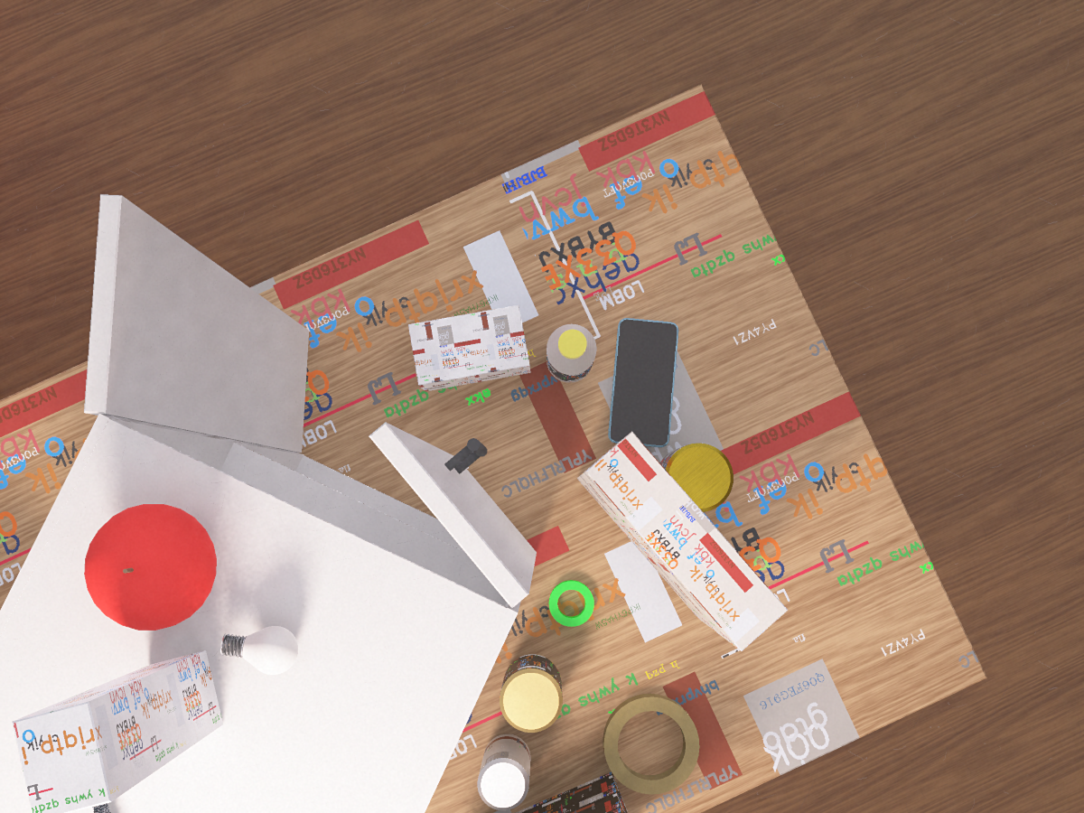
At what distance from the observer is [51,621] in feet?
2.449

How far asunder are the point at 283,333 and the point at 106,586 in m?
0.593

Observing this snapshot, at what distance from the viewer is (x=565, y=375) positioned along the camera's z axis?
129.9cm

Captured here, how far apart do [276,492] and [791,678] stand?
0.642 metres

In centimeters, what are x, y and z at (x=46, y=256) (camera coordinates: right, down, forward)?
(-91.1, -27.7, 216.7)

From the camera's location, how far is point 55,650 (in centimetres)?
74.5

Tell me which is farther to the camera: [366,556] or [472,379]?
[472,379]

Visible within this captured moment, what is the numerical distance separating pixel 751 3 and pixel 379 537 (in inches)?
60.55

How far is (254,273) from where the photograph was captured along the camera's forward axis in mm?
2164

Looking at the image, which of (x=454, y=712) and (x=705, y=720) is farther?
(x=705, y=720)

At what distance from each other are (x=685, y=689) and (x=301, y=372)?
568 millimetres

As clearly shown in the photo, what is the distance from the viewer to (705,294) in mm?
1382

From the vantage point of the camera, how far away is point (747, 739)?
134.1 cm

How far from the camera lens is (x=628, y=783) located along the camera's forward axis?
4.311ft

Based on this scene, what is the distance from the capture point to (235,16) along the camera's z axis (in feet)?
7.227

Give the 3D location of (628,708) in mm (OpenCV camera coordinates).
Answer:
(97, 339, 1321)

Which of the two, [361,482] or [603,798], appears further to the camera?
[361,482]

